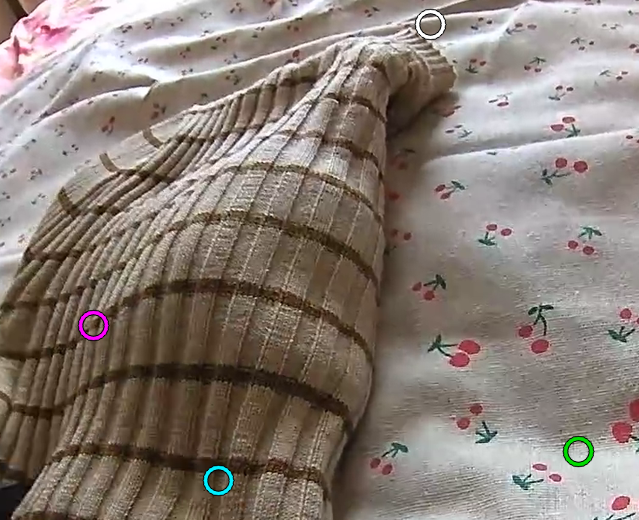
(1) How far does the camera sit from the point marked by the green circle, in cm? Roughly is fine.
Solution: 17cm.
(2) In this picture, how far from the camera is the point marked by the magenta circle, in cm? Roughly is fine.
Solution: 22cm.
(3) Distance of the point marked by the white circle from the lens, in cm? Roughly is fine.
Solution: 39cm.
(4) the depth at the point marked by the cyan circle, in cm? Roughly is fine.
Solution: 17cm.
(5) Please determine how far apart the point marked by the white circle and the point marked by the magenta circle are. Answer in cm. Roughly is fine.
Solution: 29cm.
